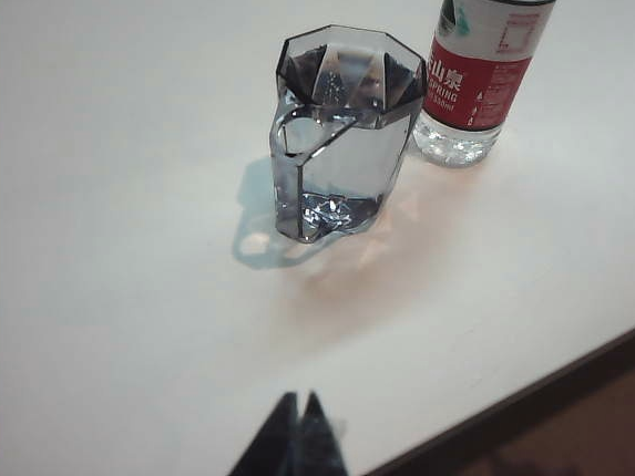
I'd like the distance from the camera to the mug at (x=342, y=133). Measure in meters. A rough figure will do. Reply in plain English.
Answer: The estimated depth of the mug at (x=342, y=133) from the camera is 0.25 m.
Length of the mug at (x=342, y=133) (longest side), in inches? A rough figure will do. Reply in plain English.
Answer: At its longest, the mug at (x=342, y=133) measures roughly 5 in.
